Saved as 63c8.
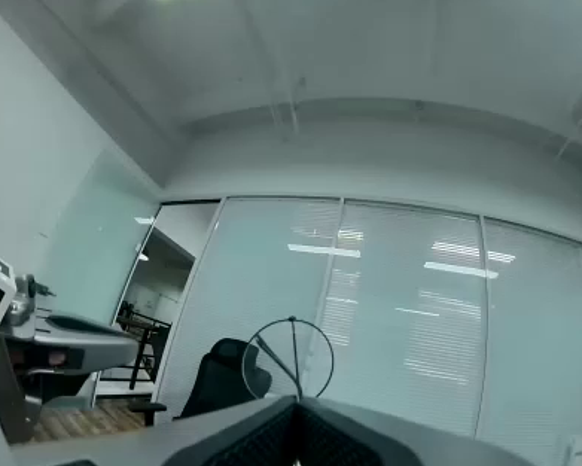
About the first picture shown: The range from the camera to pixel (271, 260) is 1.71 metres.
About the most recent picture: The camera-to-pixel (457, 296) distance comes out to 1.22 metres.
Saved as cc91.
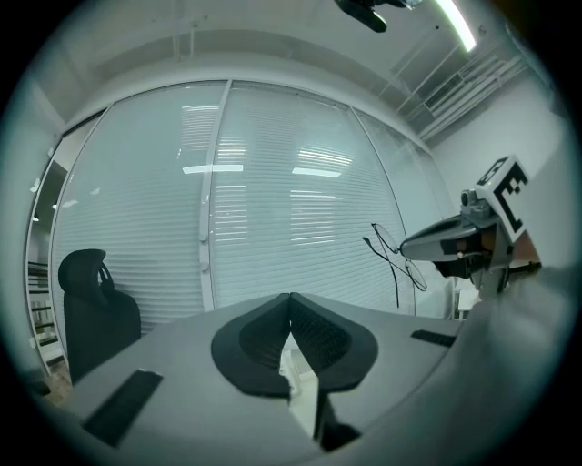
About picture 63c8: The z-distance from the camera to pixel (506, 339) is 0.96 metres.
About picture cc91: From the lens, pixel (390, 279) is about 0.65 metres away.
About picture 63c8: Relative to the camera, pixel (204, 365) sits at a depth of 1.23 metres.
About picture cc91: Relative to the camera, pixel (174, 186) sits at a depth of 0.43 metres.
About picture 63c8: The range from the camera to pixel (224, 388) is 1.13 metres.
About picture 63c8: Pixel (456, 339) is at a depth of 1.08 metres.
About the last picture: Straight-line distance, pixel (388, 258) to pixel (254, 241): 0.71 metres.
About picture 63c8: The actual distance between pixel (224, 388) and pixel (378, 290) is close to 1.18 metres.
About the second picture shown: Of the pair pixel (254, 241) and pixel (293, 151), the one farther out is pixel (293, 151).
